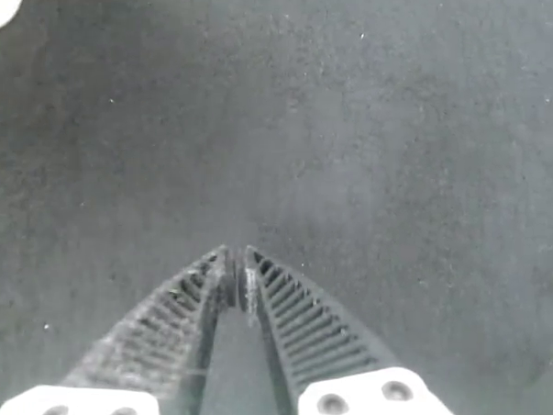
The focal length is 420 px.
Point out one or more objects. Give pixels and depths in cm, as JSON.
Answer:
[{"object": "black table", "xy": [391, 129], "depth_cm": 18.7}]

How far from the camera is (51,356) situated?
145mm

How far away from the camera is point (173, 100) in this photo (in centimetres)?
16.9

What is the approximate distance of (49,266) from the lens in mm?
149

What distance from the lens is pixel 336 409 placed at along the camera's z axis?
76 mm

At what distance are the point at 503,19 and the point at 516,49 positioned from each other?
1.6 cm

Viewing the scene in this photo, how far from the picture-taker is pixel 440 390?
0.172 m

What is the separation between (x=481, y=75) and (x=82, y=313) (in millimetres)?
203

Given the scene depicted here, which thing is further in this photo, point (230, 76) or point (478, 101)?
point (478, 101)

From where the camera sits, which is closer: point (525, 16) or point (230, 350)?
point (230, 350)

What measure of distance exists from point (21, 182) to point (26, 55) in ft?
0.165

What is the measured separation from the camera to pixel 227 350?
158 millimetres

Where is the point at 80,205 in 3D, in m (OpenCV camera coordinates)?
(-0.074, -0.001, 0.155)

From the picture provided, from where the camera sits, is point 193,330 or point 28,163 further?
point 28,163

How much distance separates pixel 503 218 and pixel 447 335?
59 mm

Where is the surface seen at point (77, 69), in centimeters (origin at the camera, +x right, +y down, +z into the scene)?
(-7.8, -5.4, 16.3)

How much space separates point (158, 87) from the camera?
0.169 m

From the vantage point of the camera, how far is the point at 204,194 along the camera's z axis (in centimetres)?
16.5
